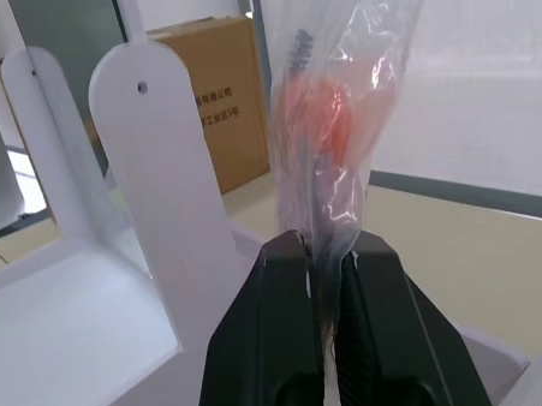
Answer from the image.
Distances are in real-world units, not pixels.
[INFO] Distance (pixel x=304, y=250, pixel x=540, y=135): 23in
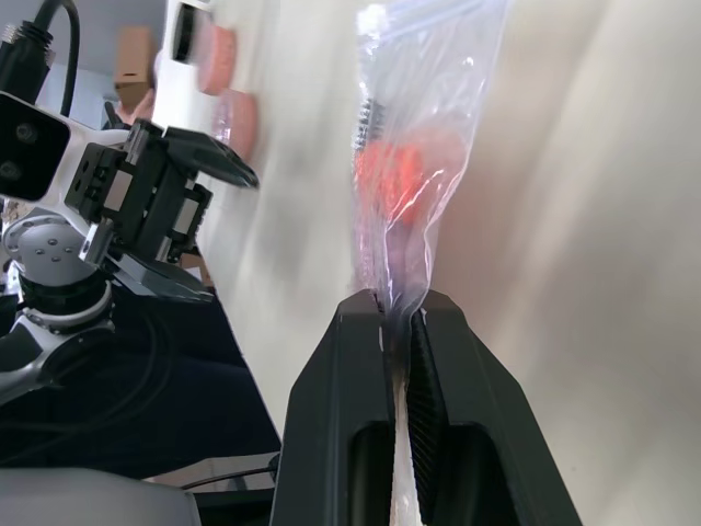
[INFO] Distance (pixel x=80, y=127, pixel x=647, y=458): 11in
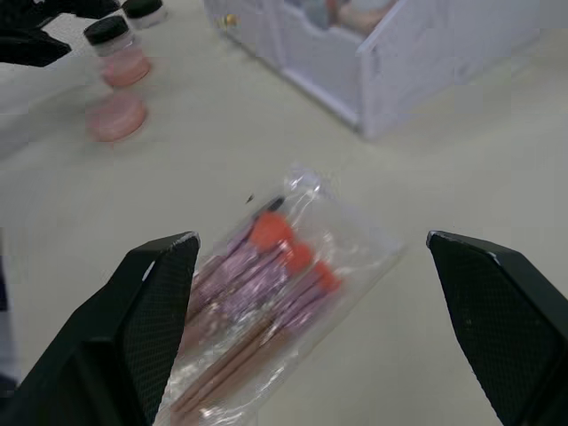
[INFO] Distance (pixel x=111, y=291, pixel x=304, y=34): 9in
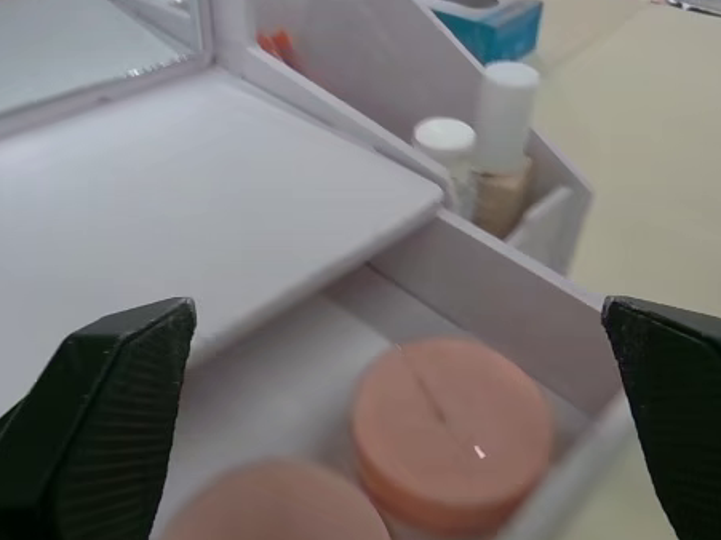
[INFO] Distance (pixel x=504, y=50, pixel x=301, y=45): 10in
